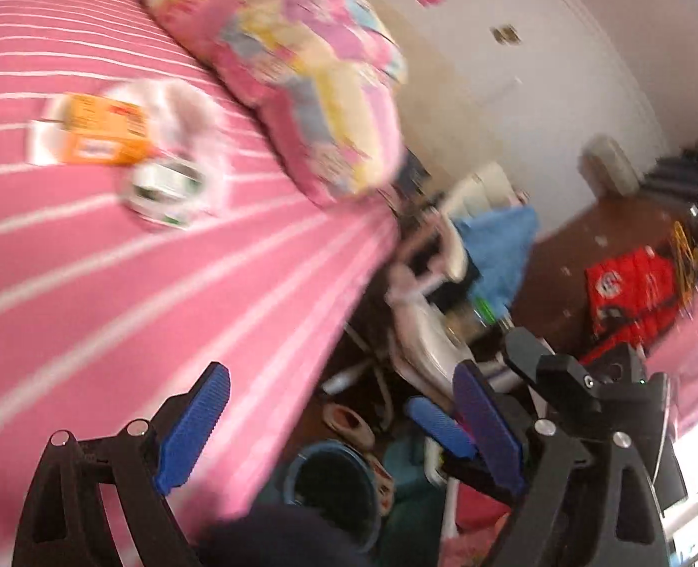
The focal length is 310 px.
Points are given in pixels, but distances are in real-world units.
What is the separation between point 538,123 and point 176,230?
1.989 m

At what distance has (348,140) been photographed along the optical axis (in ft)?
2.030

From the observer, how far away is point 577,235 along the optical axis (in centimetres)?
140.8

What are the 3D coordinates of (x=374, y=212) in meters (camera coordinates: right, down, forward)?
(0.094, -0.256, 1.093)

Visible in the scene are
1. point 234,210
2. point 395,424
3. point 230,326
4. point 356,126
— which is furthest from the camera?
point 395,424

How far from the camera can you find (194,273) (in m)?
0.296

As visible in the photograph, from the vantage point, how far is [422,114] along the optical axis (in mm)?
1597

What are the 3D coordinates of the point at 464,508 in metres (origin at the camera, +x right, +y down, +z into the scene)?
(0.356, 0.684, 0.704)

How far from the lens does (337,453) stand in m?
0.603

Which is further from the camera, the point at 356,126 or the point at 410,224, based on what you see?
the point at 410,224

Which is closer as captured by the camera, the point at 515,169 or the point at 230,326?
the point at 230,326

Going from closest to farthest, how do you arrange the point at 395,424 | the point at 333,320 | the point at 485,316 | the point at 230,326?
the point at 230,326 → the point at 333,320 → the point at 485,316 → the point at 395,424

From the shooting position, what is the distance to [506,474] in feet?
0.215

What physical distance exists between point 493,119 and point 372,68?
1.274 m

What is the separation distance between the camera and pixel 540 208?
1625mm

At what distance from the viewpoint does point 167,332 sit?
232mm

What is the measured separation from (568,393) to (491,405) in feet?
0.147

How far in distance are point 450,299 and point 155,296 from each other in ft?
3.533

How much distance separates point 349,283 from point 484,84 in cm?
164.8

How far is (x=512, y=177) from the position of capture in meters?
1.607

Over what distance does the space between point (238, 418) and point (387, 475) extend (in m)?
1.004

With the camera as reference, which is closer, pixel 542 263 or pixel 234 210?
pixel 234 210

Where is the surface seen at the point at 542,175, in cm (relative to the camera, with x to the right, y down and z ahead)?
(119.8, -66.4, 154.6)
